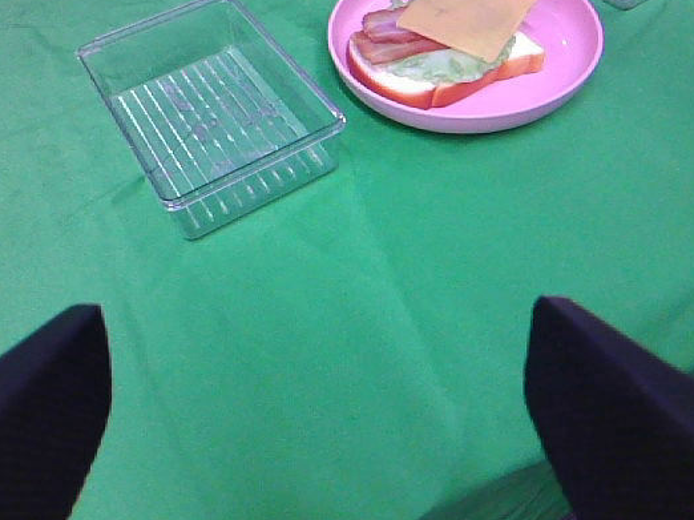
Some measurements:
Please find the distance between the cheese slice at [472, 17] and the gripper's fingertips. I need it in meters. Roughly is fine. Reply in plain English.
Measured at the fingertips, my distance to the cheese slice at [472, 17] is 0.44 m.
